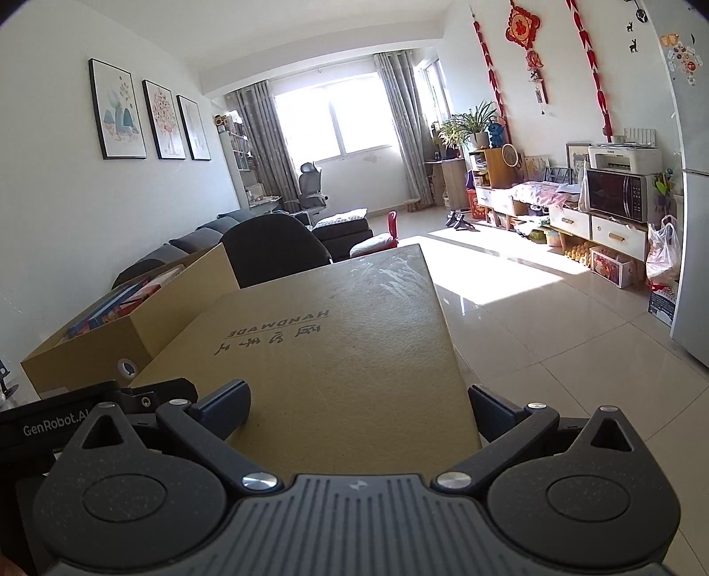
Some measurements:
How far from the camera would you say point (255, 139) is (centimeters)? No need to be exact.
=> About 415 cm.
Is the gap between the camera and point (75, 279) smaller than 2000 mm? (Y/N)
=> Y.
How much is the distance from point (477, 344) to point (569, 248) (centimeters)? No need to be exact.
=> About 127 cm.
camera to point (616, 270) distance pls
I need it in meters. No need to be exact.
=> About 1.50 m.
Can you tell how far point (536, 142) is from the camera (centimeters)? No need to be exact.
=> About 227 cm.
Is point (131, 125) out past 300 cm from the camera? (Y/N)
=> N.
